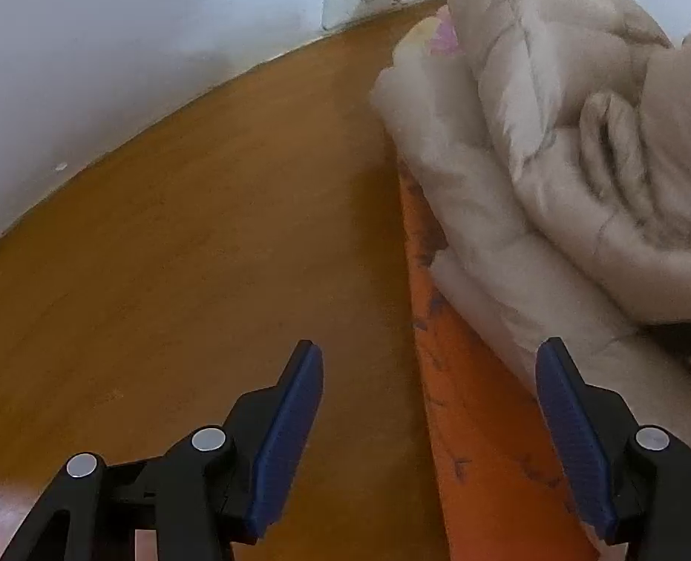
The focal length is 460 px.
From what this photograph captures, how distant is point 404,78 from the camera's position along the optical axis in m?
0.205

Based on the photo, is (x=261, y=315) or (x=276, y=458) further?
(x=261, y=315)

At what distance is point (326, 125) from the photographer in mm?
282

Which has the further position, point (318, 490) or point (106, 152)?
point (106, 152)

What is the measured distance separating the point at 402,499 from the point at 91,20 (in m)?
0.264

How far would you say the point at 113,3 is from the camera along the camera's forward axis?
0.178 metres

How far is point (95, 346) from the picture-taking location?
194 mm

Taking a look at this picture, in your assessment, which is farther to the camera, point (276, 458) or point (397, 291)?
point (397, 291)

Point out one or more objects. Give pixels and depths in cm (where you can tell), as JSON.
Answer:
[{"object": "orange floral cloth", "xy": [506, 531], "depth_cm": 15.9}, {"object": "wooden tabletop", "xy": [172, 236], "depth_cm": 22.8}, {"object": "beige quilted puffer jacket", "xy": [580, 168]}]

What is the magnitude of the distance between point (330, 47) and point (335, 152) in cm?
11.1

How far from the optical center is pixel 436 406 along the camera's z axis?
18.8 centimetres

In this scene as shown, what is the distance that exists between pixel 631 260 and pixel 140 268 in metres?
0.218

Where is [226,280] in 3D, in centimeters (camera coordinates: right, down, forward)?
(-5.9, 0.1, 22.3)

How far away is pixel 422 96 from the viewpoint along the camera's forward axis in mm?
201

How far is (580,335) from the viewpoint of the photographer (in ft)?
0.521

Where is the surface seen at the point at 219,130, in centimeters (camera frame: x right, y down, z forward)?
(-8.0, -9.0, 26.6)

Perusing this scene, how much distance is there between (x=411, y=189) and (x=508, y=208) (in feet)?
0.254

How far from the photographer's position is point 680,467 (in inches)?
2.24
